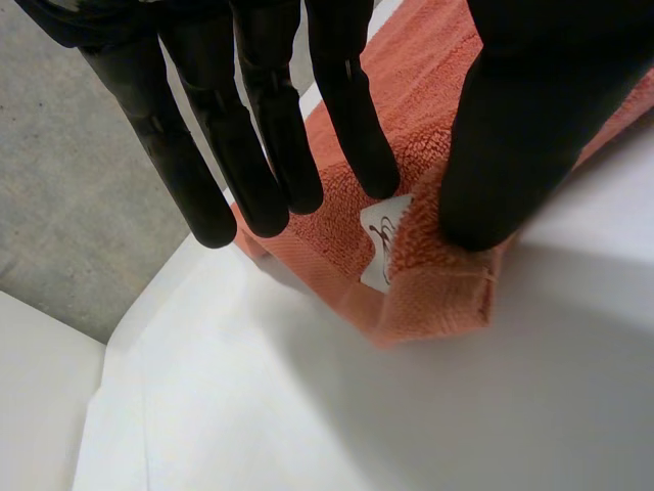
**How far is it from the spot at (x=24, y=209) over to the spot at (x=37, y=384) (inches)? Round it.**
9

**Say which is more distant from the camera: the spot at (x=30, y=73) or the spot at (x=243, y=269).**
spot at (x=30, y=73)

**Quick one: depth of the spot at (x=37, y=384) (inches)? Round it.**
14

